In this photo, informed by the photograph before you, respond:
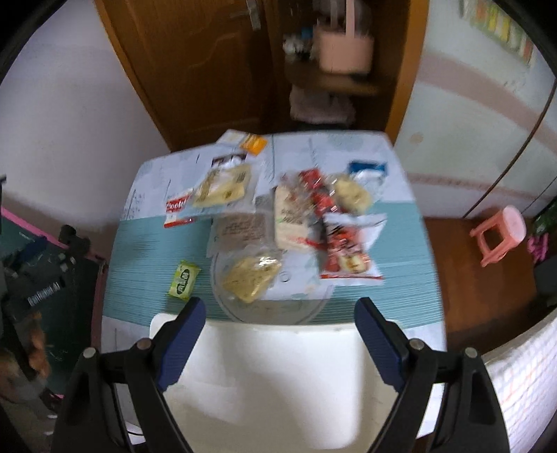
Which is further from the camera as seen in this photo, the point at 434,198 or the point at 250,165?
the point at 434,198

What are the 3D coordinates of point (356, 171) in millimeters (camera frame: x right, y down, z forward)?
(152, -109, 392)

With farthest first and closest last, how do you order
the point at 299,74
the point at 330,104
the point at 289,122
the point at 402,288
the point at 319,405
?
the point at 289,122
the point at 330,104
the point at 299,74
the point at 402,288
the point at 319,405

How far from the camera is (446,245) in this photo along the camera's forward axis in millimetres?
977

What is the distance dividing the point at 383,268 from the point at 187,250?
0.342 metres

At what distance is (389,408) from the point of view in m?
0.168

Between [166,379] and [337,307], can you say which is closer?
[166,379]

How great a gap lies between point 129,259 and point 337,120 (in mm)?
892

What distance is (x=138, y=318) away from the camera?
12.34 inches

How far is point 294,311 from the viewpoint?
11.83 inches

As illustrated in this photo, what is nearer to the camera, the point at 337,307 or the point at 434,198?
the point at 337,307

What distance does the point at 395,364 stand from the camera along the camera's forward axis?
65 mm

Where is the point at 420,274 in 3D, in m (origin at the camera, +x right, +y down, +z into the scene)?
(0.242, 0.077, 0.299)

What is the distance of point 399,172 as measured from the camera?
1.315 ft

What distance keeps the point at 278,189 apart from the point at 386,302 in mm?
258

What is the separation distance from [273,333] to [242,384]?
0.096m

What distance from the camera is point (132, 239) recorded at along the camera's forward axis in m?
0.396

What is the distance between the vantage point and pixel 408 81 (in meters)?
0.398

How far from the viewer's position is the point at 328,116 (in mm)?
809

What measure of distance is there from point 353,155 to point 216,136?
1.227 metres

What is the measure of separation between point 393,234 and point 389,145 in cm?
24.2

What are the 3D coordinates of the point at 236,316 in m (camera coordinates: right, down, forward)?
(-0.066, 0.137, 0.305)

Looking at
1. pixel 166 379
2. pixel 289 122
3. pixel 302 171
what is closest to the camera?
pixel 166 379
